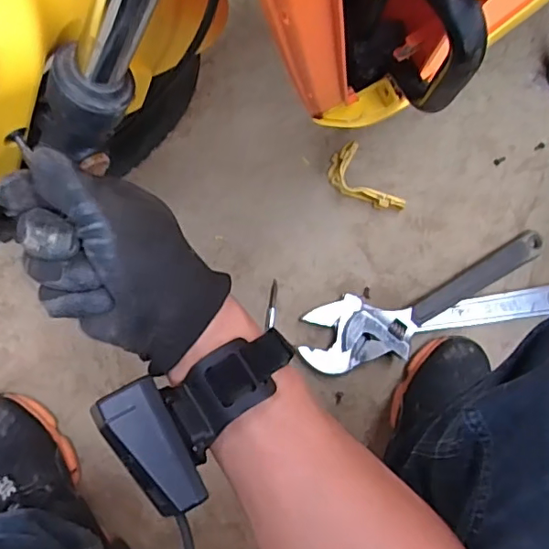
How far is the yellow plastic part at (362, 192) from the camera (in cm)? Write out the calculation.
Edges: (346, 143), (401, 210)
Actual size ≈ 10.8 cm
Size in the image = √((401 − 346)² + (210 − 143)²) = 87 px
Focal length ≈ 530 px
Distance = focal length × actual size / size in the image = 530 × 10.8 / 87 = 65.8 cm
